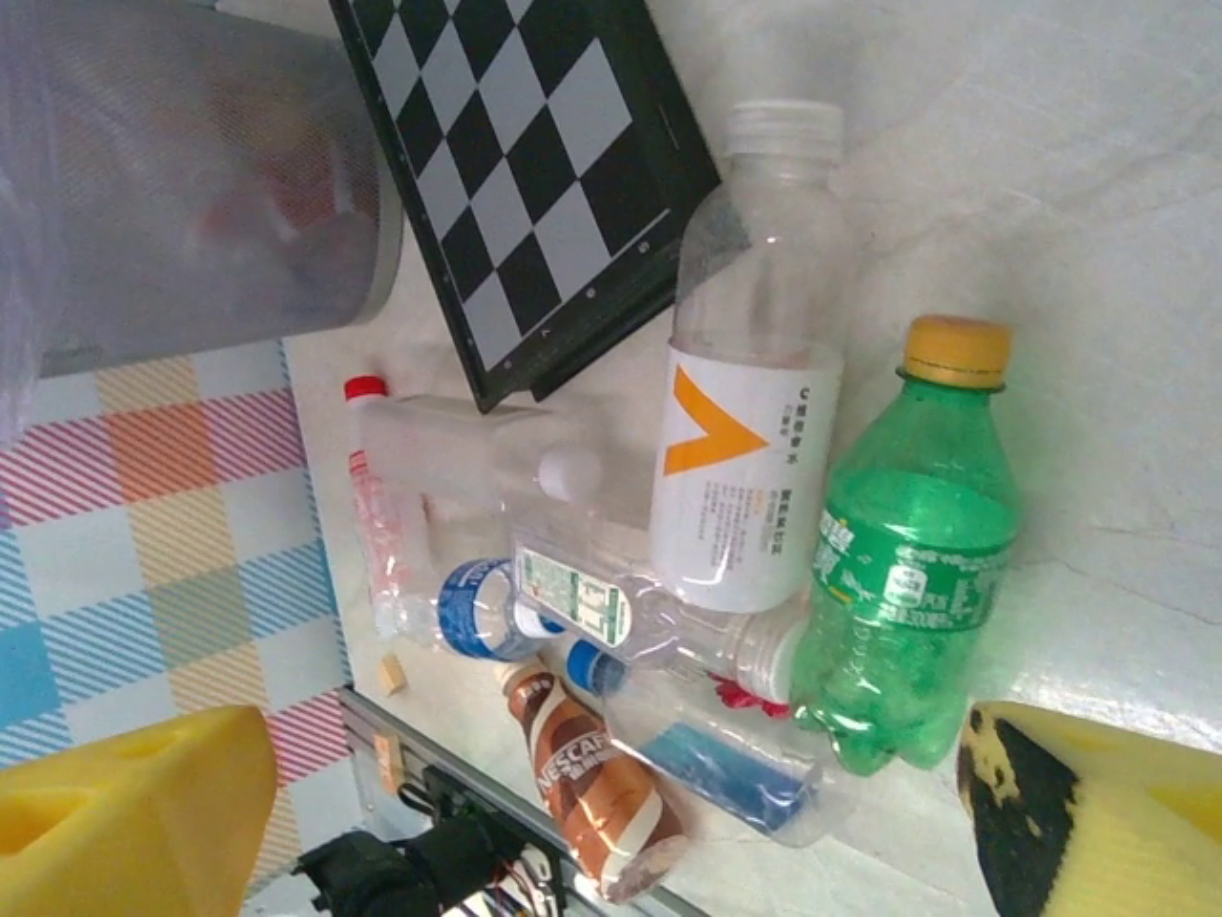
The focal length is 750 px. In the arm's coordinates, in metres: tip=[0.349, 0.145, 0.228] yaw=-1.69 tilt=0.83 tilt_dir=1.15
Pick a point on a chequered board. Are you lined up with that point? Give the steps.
Chequered board: at (518, 172)
Where the gripper would land if it went straight down: (1105, 454)
Offset right in the picture ≈ -0.247 m
Offset up in the picture ≈ 0.107 m
Picture right, in the arm's axes = (cos(yaw), sin(yaw)) = (cos(-1.69), sin(-1.69)) = (-0.119, -0.993)
Picture up, in the arm's axes = (-sin(yaw), cos(yaw)) = (0.993, -0.119)
Move = offset right × picture right + offset up × picture up = -0.247 × (-0.119, -0.993) + 0.107 × (0.993, -0.119) = (0.136, 0.233) m
New position = tip + move = (0.349, 0.145) + (0.136, 0.233) = (0.485, 0.378) m
Length of the move = √(0.136² + 0.233²) = 0.270 m
Lined up (within 0.02 m)? 0.270 ≥ 0.02, so no
